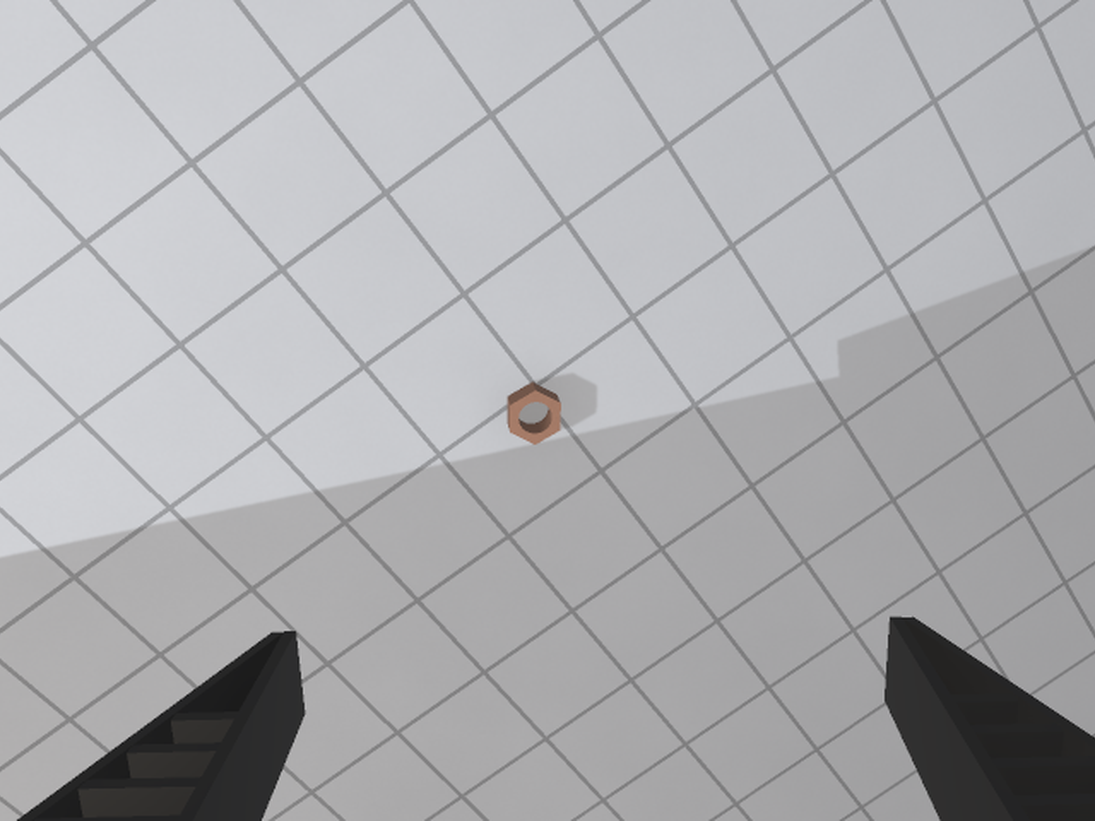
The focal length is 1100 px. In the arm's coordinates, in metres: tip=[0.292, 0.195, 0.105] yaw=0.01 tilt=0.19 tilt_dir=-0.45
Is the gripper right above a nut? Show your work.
Nut: at (541, 426)
Where the gripper would land: (527, 456)
Error right in the image: about 0.003 m
Error up in the image: about 0.008 m
Image right, in the arm's axes = (cos(yaw), sin(yaw)) = (cos(0.01), sin(0.01)) = (1.000, 0.010)
Image up, in the arm's axes = (-sin(yaw), cos(yaw)) = (-0.010, 1.000)
Move = error right * image right + error up * image up = 0.003 * (1.000, 0.010) + 0.008 * (-0.010, 1.000) = (0.003, 0.008) m
Goal = tip + move = (0.292, 0.195) + (0.003, 0.008) = (0.295, 0.203) m
Distance to move = sqrt(0.003^2 + 0.008^2) = 0.009 m
Lined up (within 0.02 m)? 0.009 < 0.02, so yes
